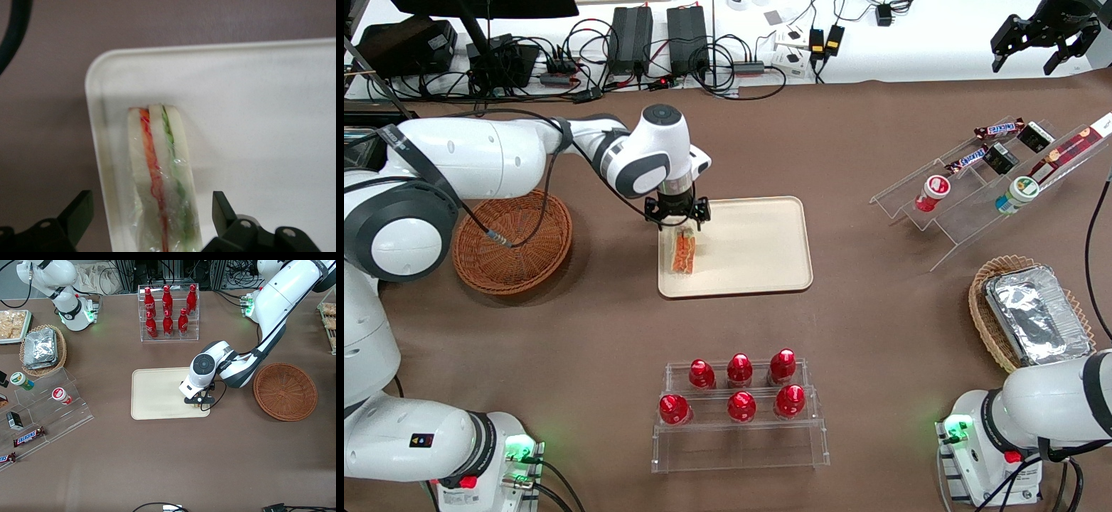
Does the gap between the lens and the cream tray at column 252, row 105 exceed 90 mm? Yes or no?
yes
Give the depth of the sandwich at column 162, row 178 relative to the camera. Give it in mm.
156
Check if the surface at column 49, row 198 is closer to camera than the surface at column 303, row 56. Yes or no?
no
